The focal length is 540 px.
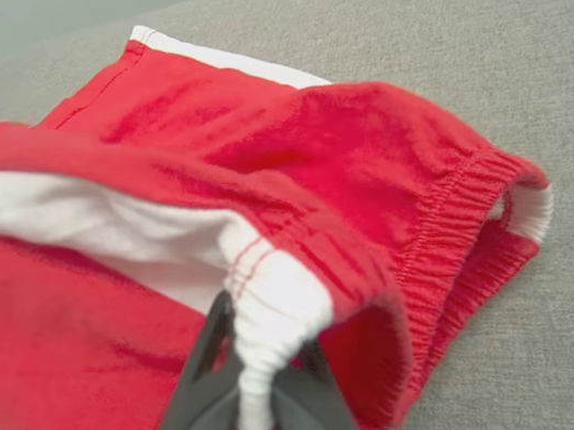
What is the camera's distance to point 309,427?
6.9 cm

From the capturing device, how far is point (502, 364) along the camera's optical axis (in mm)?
173

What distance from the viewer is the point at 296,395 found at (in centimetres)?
7.4

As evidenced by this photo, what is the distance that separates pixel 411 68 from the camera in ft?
0.922

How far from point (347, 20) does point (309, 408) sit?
301 mm

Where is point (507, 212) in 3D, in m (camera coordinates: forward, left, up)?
(0.189, -0.074, 0.000)

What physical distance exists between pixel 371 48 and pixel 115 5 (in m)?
0.689

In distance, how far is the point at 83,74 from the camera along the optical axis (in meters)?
0.398

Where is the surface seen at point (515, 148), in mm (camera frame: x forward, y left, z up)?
(227, -91, 26)

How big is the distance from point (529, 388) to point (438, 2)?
229 mm

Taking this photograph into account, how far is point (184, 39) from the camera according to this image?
38.9 cm

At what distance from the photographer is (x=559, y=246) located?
0.193 meters

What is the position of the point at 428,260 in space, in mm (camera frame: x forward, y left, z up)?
(166, -42, -14)

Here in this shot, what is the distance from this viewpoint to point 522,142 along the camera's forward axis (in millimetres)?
228

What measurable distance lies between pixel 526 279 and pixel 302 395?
5.47 inches

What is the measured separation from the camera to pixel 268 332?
0.082m
